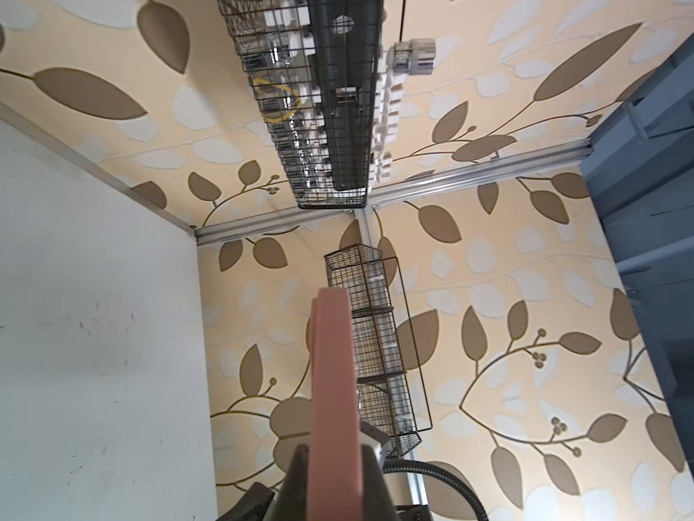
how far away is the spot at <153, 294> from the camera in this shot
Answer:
Its depth is about 58.6 centimetres.
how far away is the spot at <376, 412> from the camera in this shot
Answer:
Its depth is about 69.2 centimetres.
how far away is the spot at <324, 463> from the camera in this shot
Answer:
Its depth is about 7.3 centimetres.
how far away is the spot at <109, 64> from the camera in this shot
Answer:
Its depth is about 38.7 centimetres.
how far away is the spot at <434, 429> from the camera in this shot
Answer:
Its depth is about 71.3 centimetres.
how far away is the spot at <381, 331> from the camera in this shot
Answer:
Its depth is about 73.5 centimetres.
